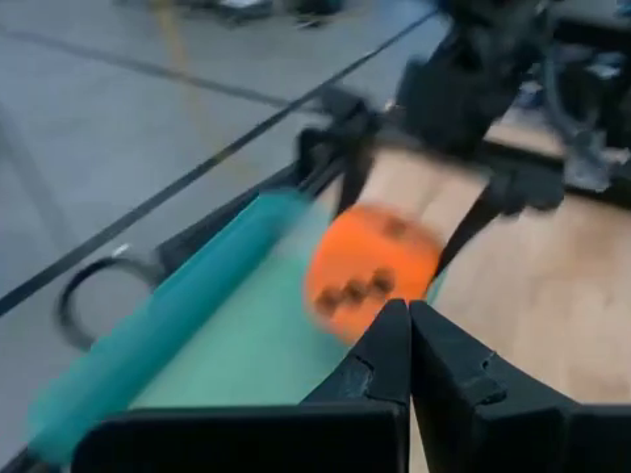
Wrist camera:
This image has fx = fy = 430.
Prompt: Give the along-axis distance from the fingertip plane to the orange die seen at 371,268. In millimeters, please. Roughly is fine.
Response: ~152 millimeters

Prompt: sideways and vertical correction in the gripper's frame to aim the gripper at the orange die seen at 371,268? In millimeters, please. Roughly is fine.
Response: left by 8 millimeters and down by 54 millimeters

